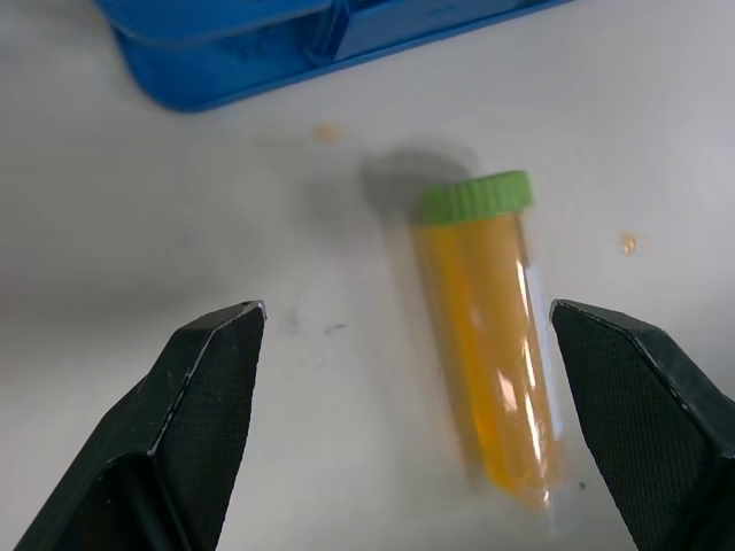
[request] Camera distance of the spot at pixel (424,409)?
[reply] 0.154 metres
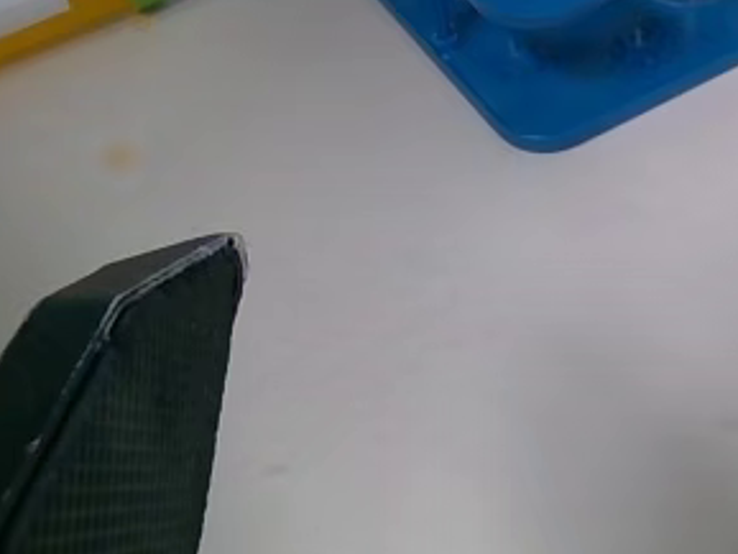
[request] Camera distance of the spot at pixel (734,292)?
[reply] 0.221 metres
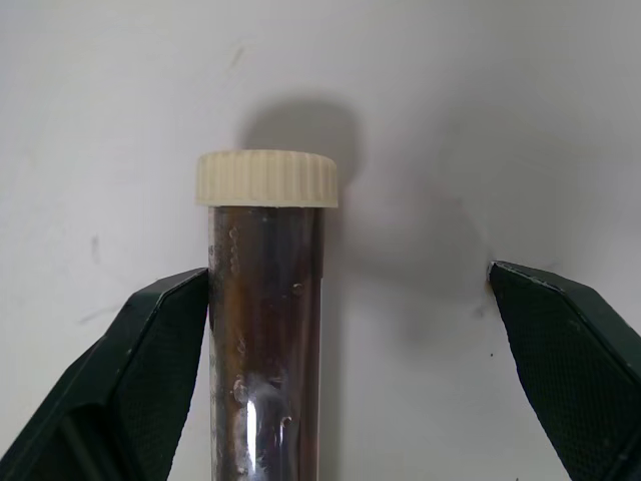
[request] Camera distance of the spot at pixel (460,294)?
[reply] 0.106 metres
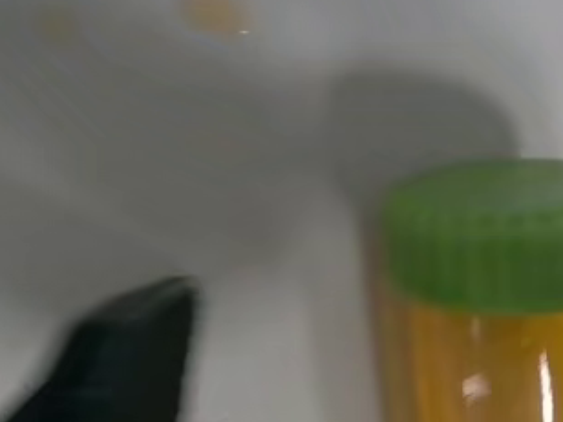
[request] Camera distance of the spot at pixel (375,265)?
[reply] 0.109 metres
